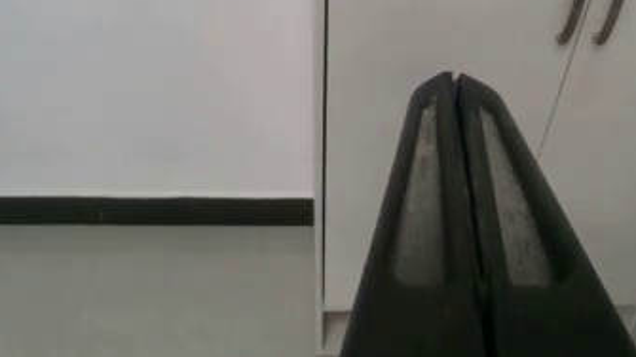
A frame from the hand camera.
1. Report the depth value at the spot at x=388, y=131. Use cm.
63.4 centimetres.
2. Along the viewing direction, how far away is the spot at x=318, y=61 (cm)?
56.3 centimetres.
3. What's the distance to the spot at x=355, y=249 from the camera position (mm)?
782 millimetres.
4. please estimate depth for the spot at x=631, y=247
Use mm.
804 millimetres.
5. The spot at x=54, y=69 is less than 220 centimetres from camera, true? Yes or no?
Yes.
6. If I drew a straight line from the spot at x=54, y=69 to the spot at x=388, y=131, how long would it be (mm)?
554 millimetres.
